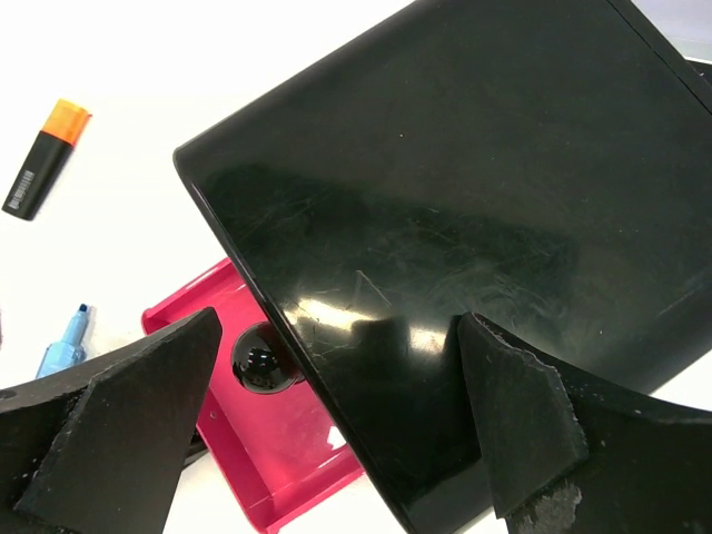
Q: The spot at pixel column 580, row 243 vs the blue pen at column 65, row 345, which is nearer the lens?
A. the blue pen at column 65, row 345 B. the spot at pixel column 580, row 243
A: B.
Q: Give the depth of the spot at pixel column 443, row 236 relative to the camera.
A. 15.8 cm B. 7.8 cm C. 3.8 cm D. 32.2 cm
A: A.
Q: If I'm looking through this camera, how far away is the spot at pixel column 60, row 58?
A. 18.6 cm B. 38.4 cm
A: B.
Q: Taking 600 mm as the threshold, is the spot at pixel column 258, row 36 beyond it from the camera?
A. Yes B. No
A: B.
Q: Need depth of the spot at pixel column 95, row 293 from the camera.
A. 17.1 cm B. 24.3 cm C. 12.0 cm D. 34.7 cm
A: D.
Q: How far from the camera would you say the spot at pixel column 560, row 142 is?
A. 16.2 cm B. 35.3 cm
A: A.
